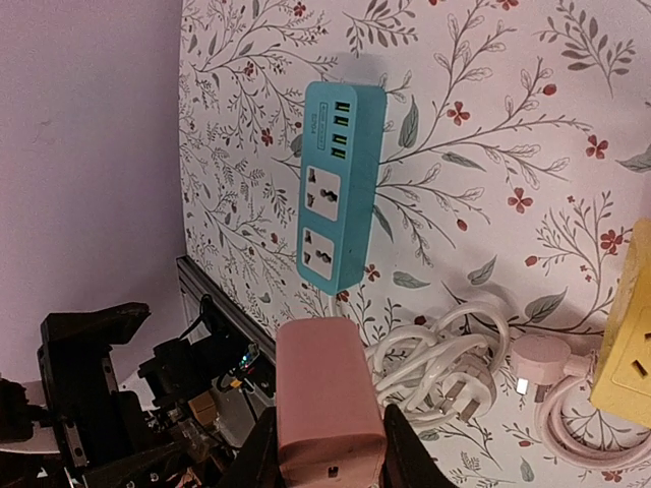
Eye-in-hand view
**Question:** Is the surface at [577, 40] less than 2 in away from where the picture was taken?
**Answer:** Nope.

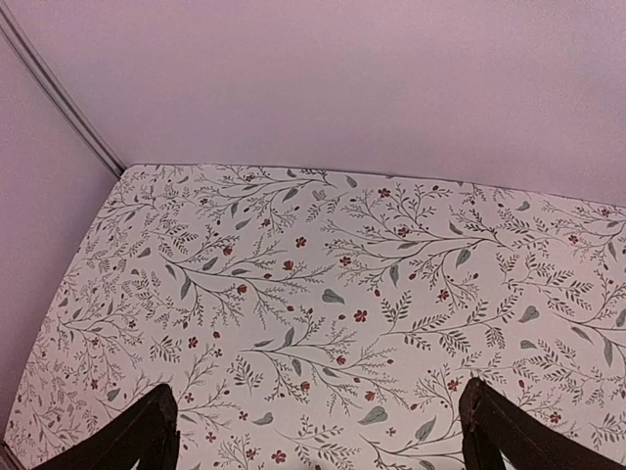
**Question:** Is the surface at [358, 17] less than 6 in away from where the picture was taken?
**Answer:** Nope.

